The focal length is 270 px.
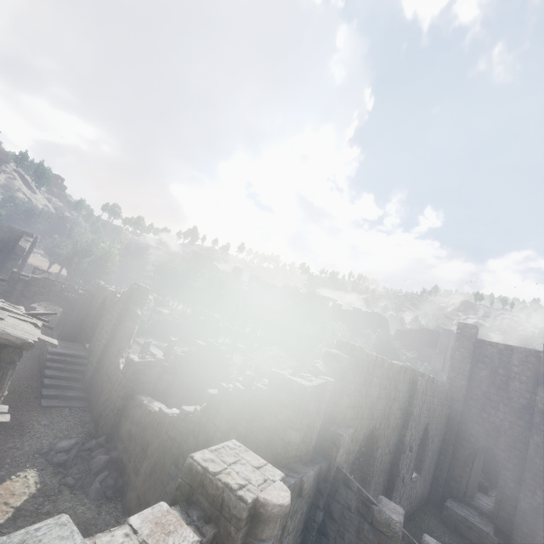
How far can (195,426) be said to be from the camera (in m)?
9.77

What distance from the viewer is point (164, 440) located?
10578mm

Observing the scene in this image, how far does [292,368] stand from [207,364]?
13070mm

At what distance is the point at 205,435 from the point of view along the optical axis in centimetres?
927

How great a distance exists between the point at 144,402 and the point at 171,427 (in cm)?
282

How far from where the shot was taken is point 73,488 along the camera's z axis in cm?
1064

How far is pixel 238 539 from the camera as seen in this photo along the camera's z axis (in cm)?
386

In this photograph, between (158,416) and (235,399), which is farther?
(158,416)

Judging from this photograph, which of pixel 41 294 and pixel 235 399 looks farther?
pixel 41 294

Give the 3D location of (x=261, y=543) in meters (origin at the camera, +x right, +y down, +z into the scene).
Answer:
(-0.16, 4.04, 4.05)

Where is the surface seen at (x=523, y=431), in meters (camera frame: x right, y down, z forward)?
(16.59, 10.53, 17.97)

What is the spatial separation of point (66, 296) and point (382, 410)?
23.7m

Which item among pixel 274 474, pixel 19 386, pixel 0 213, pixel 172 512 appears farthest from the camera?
pixel 0 213

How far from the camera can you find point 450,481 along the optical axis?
19297 mm

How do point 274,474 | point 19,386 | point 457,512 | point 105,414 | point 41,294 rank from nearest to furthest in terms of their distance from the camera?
point 274,474 < point 105,414 < point 19,386 < point 457,512 < point 41,294

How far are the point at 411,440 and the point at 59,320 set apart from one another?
32311 mm

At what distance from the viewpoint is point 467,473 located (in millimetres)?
18953

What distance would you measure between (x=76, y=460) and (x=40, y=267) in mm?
65121

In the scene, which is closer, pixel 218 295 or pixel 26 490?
pixel 26 490

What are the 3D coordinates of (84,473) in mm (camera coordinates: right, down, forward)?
(-7693, 8251, 11164)

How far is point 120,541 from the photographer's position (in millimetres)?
3059

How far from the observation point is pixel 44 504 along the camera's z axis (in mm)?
9578

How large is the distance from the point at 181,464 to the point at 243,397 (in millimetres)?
3656
